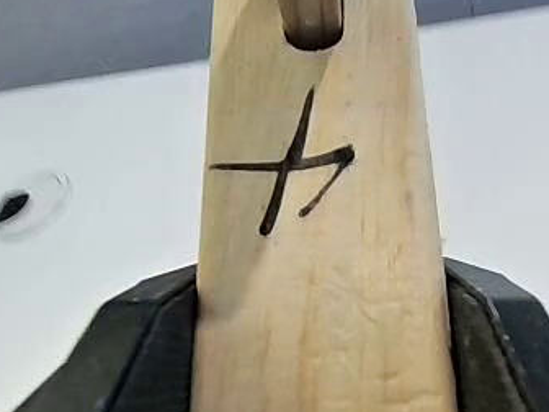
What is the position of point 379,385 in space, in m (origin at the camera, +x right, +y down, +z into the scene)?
(0.016, 0.027, 0.073)

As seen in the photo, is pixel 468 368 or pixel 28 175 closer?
pixel 468 368

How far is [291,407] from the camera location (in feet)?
0.25

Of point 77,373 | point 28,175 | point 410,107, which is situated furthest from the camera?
point 28,175

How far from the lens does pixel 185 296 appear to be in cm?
8.3

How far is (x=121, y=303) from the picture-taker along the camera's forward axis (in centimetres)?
7.9

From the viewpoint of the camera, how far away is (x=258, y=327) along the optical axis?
0.08 meters

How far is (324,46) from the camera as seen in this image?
0.10m

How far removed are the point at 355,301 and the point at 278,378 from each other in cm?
1.7

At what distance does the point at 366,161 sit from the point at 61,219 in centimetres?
29.7

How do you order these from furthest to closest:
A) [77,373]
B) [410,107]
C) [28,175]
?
1. [28,175]
2. [410,107]
3. [77,373]

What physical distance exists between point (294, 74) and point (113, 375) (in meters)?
0.07

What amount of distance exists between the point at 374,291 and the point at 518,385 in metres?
0.03

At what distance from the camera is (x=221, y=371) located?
8.0cm

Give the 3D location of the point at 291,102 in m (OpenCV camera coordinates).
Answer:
(0.004, -0.020, 0.099)

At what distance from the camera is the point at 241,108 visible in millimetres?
101

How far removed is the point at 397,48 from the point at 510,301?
0.05m

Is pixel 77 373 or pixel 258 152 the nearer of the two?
pixel 77 373

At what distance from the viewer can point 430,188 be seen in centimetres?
8.7

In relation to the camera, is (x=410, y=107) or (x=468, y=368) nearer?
(x=468, y=368)

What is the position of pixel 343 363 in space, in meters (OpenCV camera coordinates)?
(0.011, 0.025, 0.076)

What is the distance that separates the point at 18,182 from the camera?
384 mm
